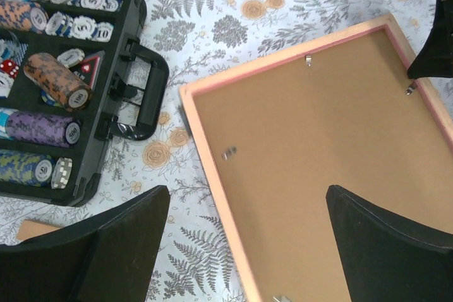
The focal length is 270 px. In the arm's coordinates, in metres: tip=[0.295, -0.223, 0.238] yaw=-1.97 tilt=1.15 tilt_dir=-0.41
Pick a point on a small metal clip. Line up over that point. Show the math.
Small metal clip: pixel (230, 151)
Going straight down, the gripper lands at: (246, 213)
Offset right in the image ≈ -0.022 m
Offset up in the image ≈ 0.084 m
Image right, in the arm's axes = (cos(yaw), sin(yaw)) = (cos(-1.97), sin(-1.97)) = (-0.389, -0.921)
Image up, in the arm's axes = (-sin(yaw), cos(yaw)) = (0.921, -0.389)
Move = offset right * image right + offset up * image up = -0.022 * (-0.389, -0.921) + 0.084 * (0.921, -0.389) = (0.086, -0.012) m
New position = tip + move = (0.295, -0.223) + (0.086, -0.012) = (0.381, -0.235) m
Distance to move = sqrt(0.086^2 + (-0.012)^2) = 0.087 m
Lined up before the move (within 0.02 m)? 0.087 >= 0.02, so no
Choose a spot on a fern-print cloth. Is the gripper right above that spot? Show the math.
Fern-print cloth: pixel (210, 34)
Going straight down, the gripper lands at: (246, 213)
Offset right in the image ≈ -0.063 m
Offset up in the image ≈ 0.285 m
Image right, in the arm's axes = (cos(yaw), sin(yaw)) = (cos(-1.97), sin(-1.97)) = (-0.389, -0.921)
Image up, in the arm's axes = (-sin(yaw), cos(yaw)) = (0.921, -0.389)
Move = offset right * image right + offset up * image up = -0.063 * (-0.389, -0.921) + 0.285 * (0.921, -0.389) = (0.287, -0.053) m
New position = tip + move = (0.295, -0.223) + (0.287, -0.053) = (0.582, -0.276) m
Distance to move = sqrt(0.287^2 + (-0.053)^2) = 0.292 m
Lined up (within 0.02 m)? 0.292 >= 0.02, so no
